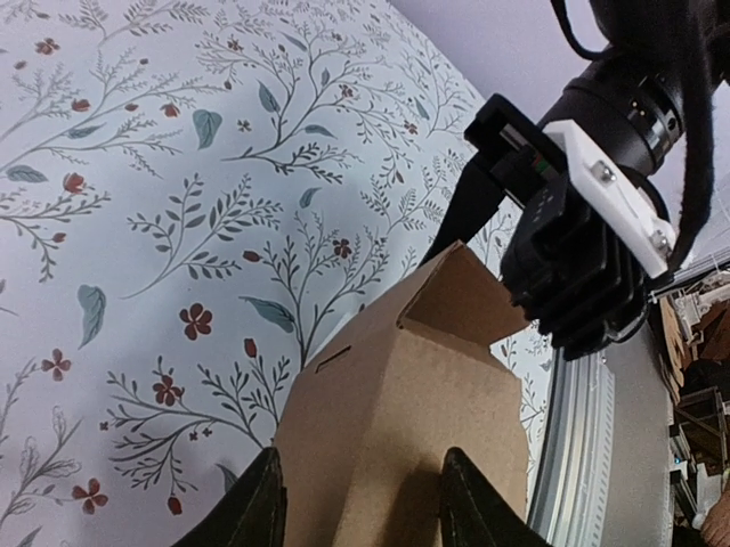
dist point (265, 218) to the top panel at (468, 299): 12 cm
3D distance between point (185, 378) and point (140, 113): 15 cm
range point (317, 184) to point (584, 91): 17 cm
